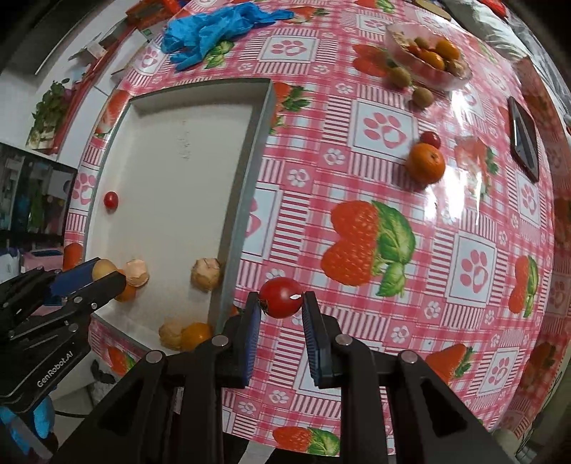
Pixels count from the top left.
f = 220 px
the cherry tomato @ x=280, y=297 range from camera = 4.4 in.
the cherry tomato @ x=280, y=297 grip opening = 0.9 in.
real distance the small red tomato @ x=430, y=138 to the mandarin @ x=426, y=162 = 1.6 in.
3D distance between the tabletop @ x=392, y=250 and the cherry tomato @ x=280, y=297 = 5.0 in.
